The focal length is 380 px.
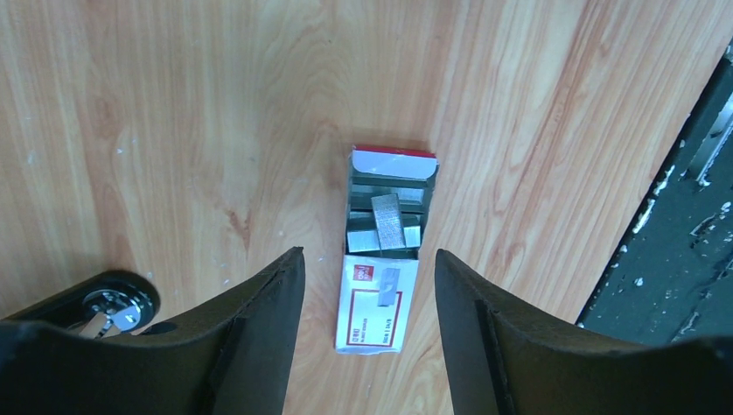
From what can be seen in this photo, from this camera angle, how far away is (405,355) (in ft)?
0.78

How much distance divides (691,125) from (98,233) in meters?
0.29

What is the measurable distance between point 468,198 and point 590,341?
0.13 metres

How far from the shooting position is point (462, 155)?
179 millimetres

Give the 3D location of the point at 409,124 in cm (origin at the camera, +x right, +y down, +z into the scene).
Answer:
(2.0, -3.7, 17.1)

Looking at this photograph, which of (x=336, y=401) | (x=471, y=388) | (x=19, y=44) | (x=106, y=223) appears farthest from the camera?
(x=336, y=401)

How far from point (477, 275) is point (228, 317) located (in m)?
0.07

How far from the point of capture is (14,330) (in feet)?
0.11

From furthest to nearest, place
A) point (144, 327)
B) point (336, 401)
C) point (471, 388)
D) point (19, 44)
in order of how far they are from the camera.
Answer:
point (336, 401) → point (144, 327) → point (19, 44) → point (471, 388)

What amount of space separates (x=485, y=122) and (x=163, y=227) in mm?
164

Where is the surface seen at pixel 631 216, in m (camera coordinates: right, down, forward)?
(0.141, 0.005, 0.197)

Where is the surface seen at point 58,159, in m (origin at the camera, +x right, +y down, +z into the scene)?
(-0.140, -0.022, 0.172)

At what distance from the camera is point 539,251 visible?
205mm

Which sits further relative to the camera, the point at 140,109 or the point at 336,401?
the point at 336,401

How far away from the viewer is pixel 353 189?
17.6 centimetres

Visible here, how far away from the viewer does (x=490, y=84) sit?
0.16 meters

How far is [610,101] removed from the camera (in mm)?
169

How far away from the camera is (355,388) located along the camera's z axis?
25.1cm

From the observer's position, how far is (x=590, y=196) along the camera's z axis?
7.52 inches

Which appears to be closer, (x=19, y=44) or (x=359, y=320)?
(x=19, y=44)

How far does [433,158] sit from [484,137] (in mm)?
28

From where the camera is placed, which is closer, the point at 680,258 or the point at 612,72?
the point at 612,72

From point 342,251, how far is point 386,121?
7.1 centimetres
